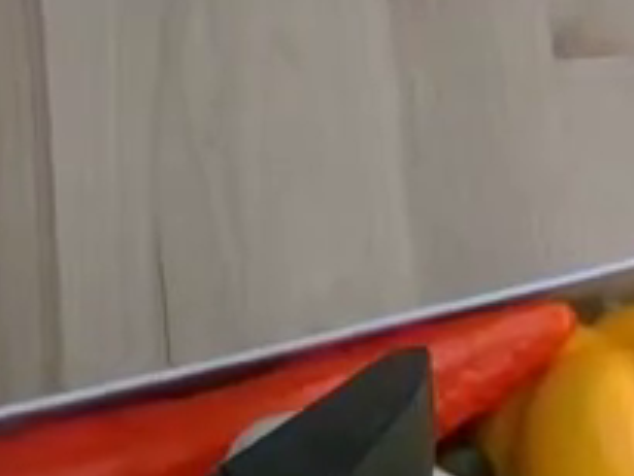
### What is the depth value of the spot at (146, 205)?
around 0.290m

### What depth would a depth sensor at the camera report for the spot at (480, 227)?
around 0.284m

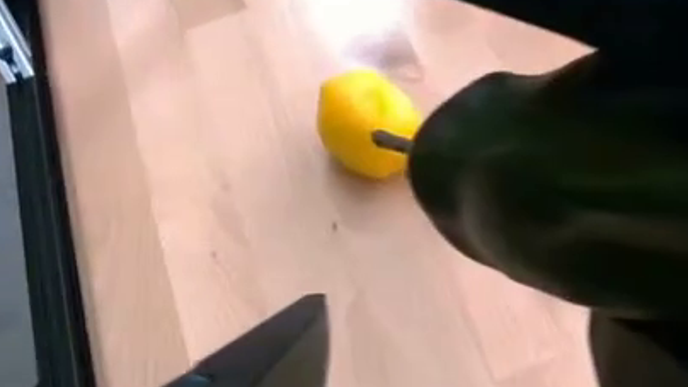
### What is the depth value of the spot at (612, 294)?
around 0.076m

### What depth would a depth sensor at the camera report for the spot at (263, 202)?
around 0.355m

